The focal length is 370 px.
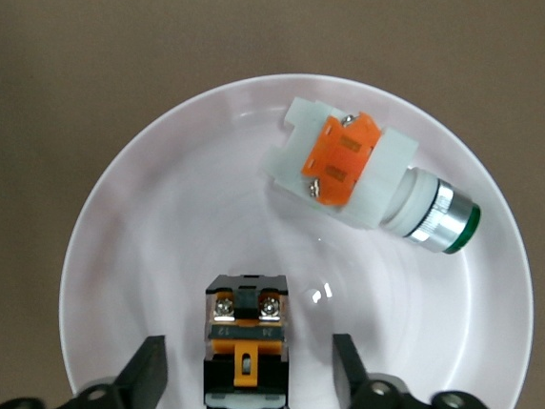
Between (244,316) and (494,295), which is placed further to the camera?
(494,295)

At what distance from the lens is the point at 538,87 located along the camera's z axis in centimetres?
16.6

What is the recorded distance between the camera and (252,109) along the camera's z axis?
15.5 cm

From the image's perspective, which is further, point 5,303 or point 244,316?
point 5,303

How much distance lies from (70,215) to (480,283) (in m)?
0.180

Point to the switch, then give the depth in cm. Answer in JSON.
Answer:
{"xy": [247, 342], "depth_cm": 12.7}

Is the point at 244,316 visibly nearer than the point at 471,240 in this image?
Yes

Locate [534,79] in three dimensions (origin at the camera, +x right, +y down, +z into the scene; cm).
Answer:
(11.8, -5.6, 16.6)

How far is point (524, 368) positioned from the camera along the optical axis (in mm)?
139

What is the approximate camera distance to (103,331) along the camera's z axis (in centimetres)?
15.2

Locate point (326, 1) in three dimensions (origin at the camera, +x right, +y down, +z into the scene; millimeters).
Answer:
(24, -91, 167)

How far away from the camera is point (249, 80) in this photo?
14.4 cm

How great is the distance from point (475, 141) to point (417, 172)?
4.7 cm

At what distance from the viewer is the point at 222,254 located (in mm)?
159

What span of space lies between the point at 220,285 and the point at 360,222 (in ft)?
0.188

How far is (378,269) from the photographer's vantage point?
0.158m

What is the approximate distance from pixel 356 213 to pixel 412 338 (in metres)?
0.065

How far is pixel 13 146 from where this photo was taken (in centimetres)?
16.4
